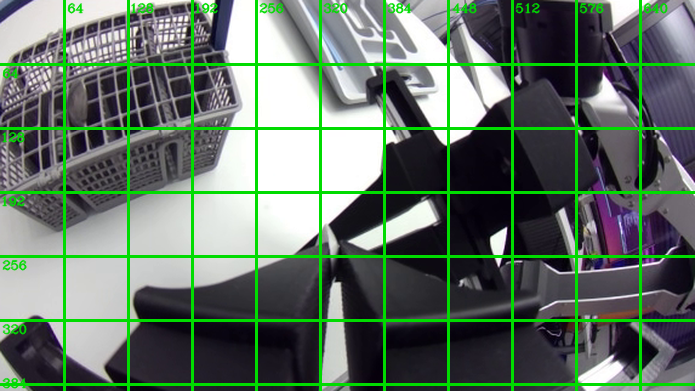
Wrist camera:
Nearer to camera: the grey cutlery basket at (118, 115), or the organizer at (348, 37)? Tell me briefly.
Closer: the grey cutlery basket

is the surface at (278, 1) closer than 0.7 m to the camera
Yep.

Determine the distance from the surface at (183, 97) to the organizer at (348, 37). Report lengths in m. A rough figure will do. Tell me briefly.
0.36 m or so.

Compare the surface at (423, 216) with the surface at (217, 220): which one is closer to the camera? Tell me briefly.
Should be the surface at (217, 220).

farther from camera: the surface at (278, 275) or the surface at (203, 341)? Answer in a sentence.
The surface at (278, 275) lies farther out.

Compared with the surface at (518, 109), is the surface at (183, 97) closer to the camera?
Nope.

